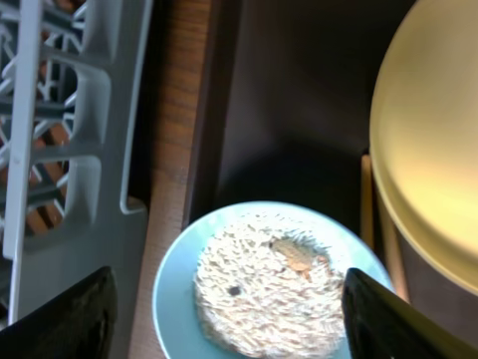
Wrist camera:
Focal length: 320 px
Relative to the end effector, the yellow plate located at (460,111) falls on the right.
The light blue bowl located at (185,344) sits 10.8 centimetres from the gripper's fingertips.
Seen from the wrist camera, the yellow plate sits off the gripper axis vertically, at 3.3 centimetres up.
The remaining forward travel before the fingers are even with the yellow plate is 9.6 centimetres.
